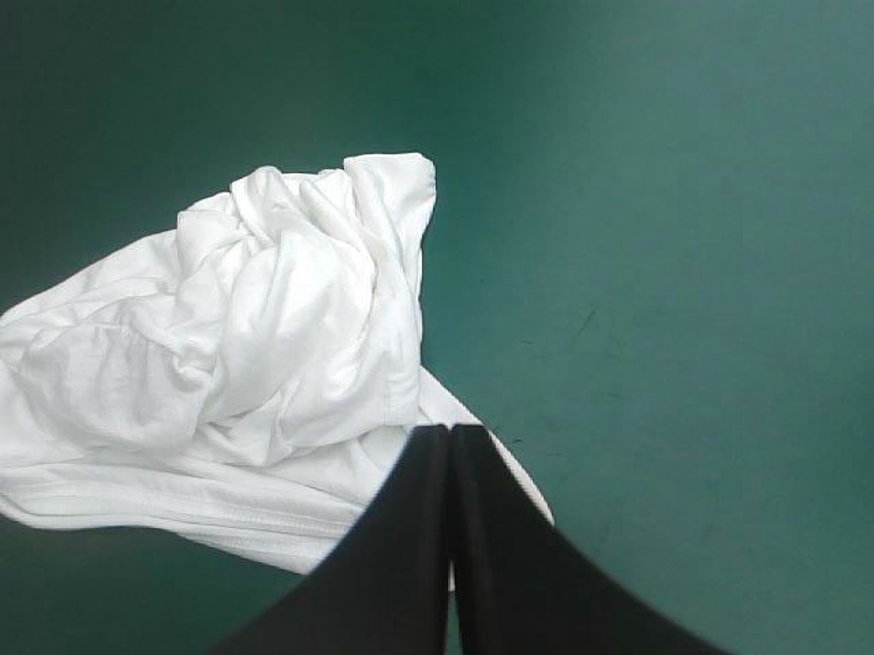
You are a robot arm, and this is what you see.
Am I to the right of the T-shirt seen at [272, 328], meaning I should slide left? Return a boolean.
true
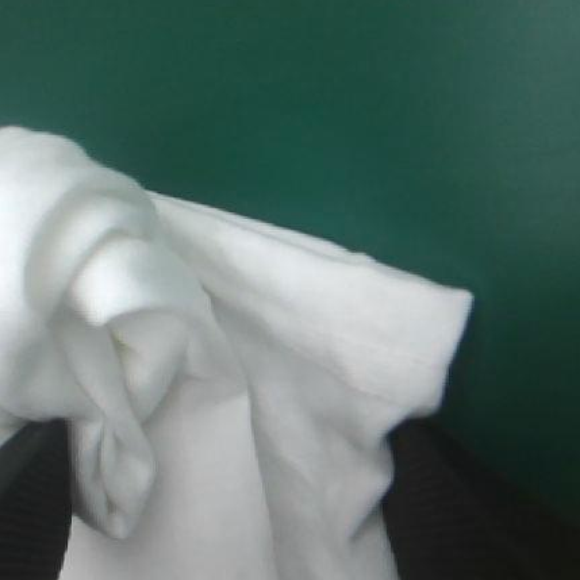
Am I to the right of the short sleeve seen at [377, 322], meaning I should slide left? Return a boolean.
false
